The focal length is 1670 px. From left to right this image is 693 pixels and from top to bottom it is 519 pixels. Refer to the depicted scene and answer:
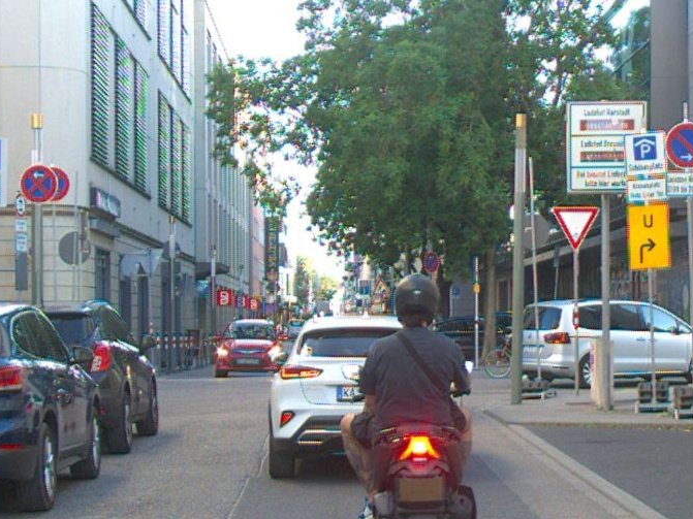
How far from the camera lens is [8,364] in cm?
1271

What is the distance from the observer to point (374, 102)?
42.2 m

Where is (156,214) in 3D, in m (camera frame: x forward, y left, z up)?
(61.79, 6.93, 1.57)

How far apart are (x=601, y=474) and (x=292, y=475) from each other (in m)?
3.06

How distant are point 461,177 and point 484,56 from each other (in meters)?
9.53

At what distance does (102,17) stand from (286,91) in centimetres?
561

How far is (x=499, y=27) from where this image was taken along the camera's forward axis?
43415 millimetres

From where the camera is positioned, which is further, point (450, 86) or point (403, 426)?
point (450, 86)

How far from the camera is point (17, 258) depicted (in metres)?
43.7

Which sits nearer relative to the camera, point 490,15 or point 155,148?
point 490,15

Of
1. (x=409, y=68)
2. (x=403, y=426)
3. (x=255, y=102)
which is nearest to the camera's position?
(x=403, y=426)

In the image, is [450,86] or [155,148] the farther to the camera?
[155,148]

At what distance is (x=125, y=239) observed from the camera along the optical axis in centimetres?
5224

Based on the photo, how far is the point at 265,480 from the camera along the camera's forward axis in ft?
51.1

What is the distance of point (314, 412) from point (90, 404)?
83.9 inches

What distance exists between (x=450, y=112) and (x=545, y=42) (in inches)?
118

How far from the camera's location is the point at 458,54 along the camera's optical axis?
4350cm

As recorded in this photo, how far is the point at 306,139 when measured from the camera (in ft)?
170

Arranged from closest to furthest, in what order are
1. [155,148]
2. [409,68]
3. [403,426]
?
1. [403,426]
2. [409,68]
3. [155,148]

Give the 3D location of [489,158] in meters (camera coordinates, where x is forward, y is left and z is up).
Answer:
(42.71, -3.67, 2.48)

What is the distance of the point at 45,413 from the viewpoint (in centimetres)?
1297

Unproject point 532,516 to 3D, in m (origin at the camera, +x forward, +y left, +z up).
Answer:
(12.73, -1.43, -1.89)

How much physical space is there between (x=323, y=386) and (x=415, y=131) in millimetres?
31234
